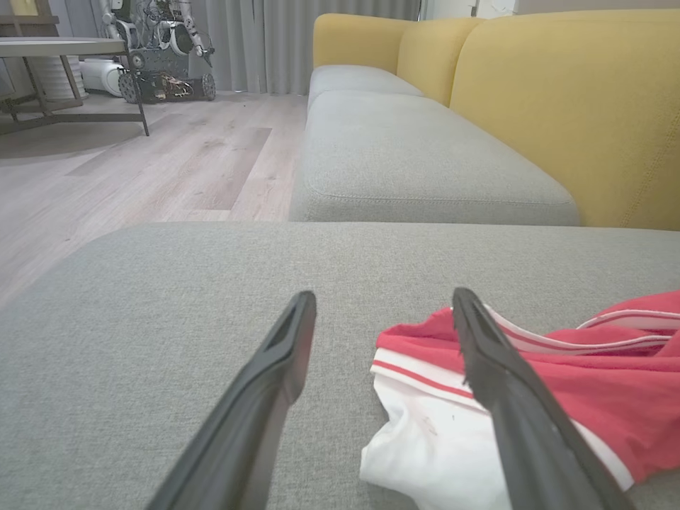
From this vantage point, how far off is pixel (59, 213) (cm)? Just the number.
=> 124.1
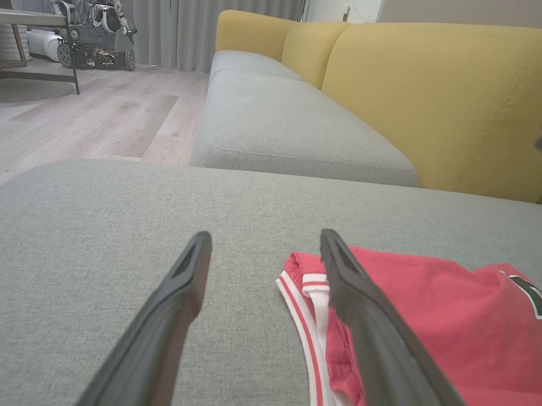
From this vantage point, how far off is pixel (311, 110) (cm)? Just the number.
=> 88.7
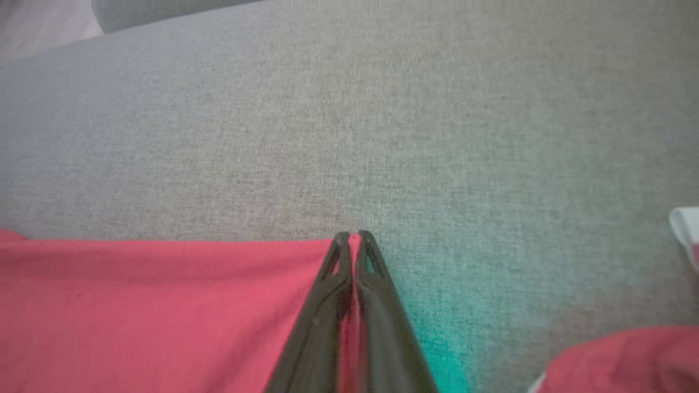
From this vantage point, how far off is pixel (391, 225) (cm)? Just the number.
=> 10.6
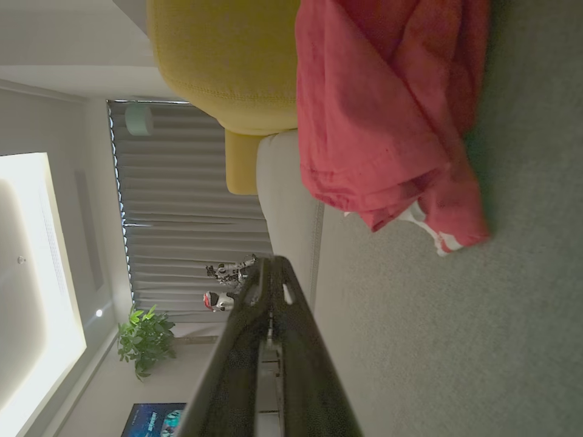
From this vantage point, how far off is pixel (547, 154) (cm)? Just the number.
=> 12.8
